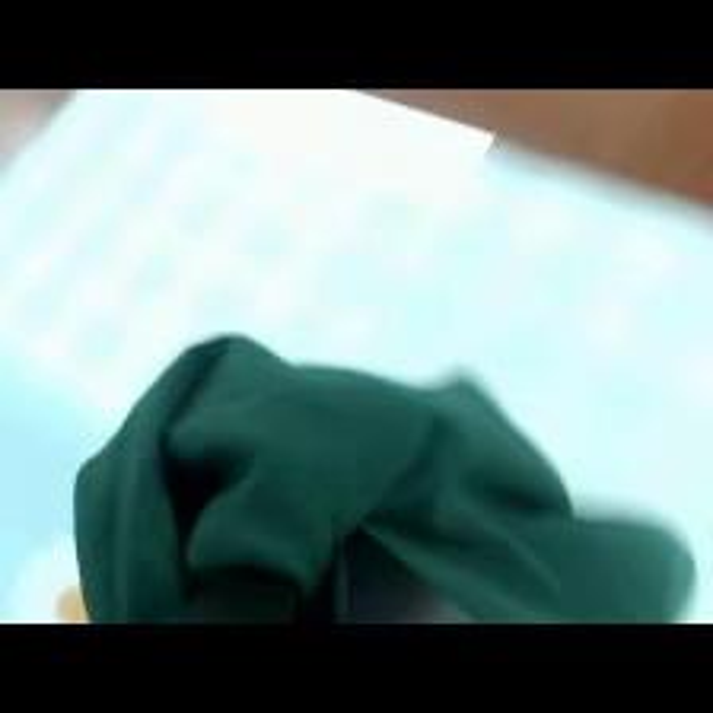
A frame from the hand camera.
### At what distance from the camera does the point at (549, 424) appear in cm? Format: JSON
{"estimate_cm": 48.7}

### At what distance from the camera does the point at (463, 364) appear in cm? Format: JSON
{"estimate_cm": 52.4}

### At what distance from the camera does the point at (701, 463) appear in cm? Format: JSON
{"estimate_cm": 44.9}

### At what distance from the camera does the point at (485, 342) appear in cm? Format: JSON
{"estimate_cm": 52.5}

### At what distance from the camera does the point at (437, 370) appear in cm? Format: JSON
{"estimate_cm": 52.8}

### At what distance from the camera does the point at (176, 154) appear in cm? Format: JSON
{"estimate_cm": 68.7}

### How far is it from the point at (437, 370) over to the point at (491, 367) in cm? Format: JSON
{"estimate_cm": 3.8}

